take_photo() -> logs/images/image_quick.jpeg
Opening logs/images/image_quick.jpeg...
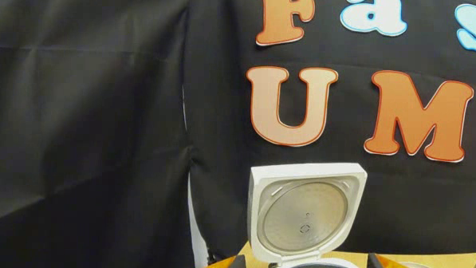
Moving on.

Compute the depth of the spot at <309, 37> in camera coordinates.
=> It's roughly 805 millimeters from the lens.
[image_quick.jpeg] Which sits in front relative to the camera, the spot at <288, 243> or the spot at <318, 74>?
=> It's the spot at <288, 243>.
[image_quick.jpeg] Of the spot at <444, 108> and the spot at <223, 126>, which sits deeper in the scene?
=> The spot at <223, 126> is further away.
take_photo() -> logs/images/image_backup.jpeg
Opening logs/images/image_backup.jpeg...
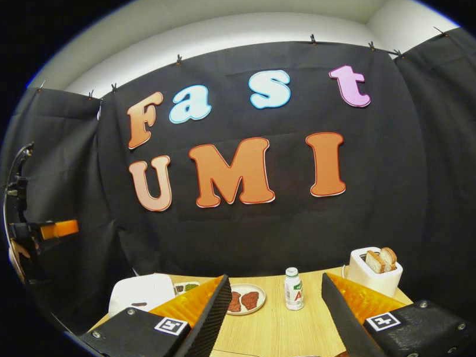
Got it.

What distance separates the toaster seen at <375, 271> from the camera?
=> About 357 millimeters.
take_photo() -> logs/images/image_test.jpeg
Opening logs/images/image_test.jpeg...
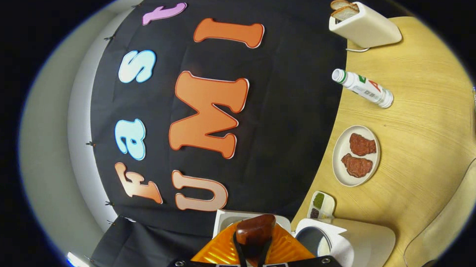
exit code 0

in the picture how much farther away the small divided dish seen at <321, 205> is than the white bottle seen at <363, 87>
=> Looks like 230 millimeters.
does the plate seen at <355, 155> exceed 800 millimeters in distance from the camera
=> No.
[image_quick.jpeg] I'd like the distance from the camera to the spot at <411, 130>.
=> Around 671 millimeters.
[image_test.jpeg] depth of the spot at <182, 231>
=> Its depth is about 810 millimeters.
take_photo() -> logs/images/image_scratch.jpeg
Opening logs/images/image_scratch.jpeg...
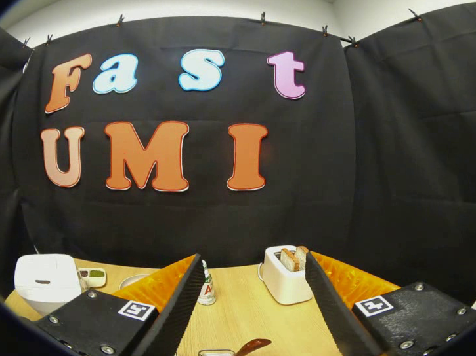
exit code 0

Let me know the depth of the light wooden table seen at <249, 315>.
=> Looks like 491 millimeters.
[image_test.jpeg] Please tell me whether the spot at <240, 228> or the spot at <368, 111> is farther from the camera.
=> The spot at <368, 111>.
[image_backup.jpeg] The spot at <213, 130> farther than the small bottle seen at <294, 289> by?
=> 381 millimeters more distance.
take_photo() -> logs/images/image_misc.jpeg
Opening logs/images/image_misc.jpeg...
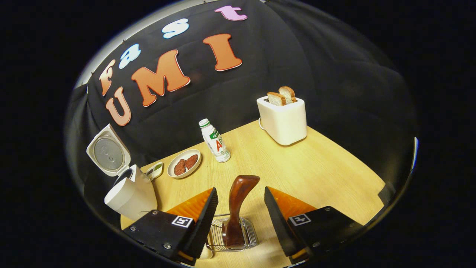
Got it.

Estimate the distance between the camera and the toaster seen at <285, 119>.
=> The toaster seen at <285, 119> sits about 335 millimeters away.
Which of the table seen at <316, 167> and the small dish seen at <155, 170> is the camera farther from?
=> Looks like the small dish.
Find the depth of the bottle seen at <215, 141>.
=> I'd say 404 millimeters.
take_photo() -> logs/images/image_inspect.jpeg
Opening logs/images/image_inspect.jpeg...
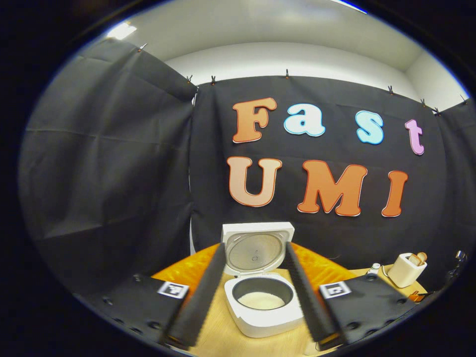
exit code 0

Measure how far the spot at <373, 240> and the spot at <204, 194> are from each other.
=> My estimate is 1108 millimeters.
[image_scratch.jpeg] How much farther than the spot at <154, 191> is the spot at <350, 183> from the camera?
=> by 136 millimeters
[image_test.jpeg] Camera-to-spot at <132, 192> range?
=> That's 771 millimeters.
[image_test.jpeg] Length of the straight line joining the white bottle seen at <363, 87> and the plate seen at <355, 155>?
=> Around 250 millimeters.
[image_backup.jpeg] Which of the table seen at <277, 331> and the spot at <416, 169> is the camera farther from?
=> My answer is the spot at <416, 169>.
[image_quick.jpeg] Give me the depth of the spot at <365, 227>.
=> Estimated at 765 millimeters.
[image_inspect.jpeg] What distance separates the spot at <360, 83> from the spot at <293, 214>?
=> Close to 1129 millimeters.
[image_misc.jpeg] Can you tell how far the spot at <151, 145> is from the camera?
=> Maybe 711 millimeters.
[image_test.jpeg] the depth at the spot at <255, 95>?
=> 607 millimeters or so.
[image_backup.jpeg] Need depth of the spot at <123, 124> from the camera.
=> Roughly 960 millimeters from the viewpoint.
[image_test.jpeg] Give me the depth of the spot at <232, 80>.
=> 593 millimeters from the camera.
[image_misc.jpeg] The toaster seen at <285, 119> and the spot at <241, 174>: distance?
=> approx 234 millimeters
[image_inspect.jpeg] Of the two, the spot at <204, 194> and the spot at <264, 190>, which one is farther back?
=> The spot at <204, 194> is further.
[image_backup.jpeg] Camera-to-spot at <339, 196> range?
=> Approximately 718 millimeters.
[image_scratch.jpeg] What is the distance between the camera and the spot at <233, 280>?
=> 705 millimeters from the camera.
